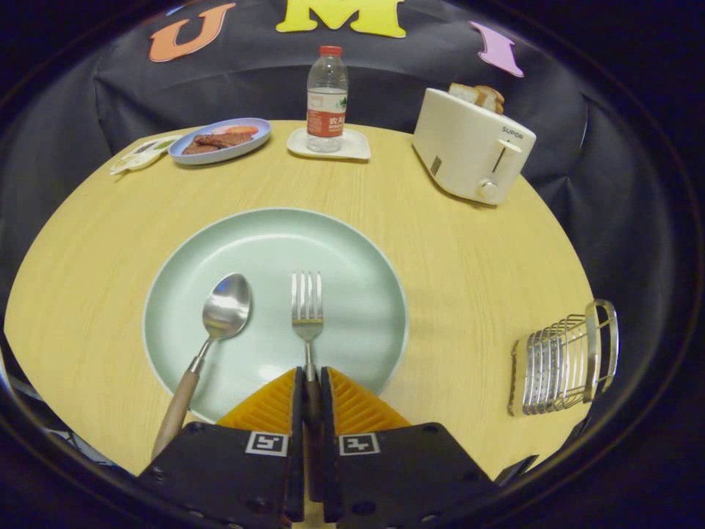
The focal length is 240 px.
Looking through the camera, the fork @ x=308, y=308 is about 178 mm away.
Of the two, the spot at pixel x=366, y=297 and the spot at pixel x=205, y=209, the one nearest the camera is the spot at pixel x=366, y=297.
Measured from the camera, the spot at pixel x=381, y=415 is 84 mm away.
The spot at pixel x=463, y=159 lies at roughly 266 mm from the camera.
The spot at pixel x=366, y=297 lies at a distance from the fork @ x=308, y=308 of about 49 mm.
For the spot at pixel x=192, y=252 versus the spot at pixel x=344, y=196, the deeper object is the spot at pixel x=344, y=196.
